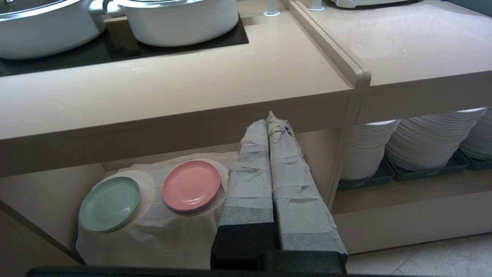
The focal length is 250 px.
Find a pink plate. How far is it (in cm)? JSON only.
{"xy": [192, 182], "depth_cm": 82.1}
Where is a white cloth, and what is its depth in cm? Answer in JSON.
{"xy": [166, 241], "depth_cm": 75.4}
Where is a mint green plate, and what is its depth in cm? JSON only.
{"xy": [110, 204], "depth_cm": 78.8}
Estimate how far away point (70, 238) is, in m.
0.736
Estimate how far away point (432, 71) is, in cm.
47.1
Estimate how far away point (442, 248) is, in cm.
105.0
